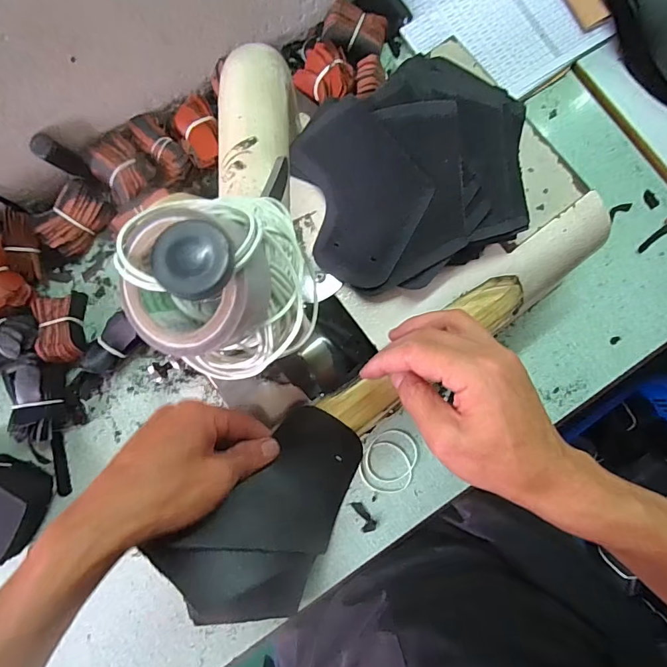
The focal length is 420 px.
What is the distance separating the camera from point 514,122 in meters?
0.328

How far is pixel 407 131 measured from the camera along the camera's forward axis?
316mm

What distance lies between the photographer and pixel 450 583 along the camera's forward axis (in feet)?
1.347

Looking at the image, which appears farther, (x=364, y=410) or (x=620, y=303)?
(x=620, y=303)

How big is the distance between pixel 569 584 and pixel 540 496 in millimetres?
243

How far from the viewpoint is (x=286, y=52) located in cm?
52.2

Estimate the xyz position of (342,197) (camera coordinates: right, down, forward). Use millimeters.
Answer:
(7, -108, 338)

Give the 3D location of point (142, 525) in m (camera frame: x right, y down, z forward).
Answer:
(-0.102, 0.103, 0.227)

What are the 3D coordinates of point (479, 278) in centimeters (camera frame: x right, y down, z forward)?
(11.6, -4.4, 33.7)

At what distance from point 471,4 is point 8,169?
0.557 meters

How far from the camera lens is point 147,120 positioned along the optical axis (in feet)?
1.590

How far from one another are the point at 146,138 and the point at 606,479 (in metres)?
0.533

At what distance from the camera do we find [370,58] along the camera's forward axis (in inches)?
17.76

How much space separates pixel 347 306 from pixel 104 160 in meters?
0.340

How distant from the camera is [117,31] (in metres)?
0.392

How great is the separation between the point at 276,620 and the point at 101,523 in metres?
0.305

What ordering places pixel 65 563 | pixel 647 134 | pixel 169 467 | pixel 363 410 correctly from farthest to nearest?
pixel 647 134, pixel 363 410, pixel 169 467, pixel 65 563

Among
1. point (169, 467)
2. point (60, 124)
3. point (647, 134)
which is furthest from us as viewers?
point (647, 134)

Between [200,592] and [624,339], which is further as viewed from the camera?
[624,339]

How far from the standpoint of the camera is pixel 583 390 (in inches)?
18.28

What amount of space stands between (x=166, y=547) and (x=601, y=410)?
0.990 metres

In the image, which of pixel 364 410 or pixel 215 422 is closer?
pixel 215 422

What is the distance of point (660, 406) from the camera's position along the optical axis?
0.986 m
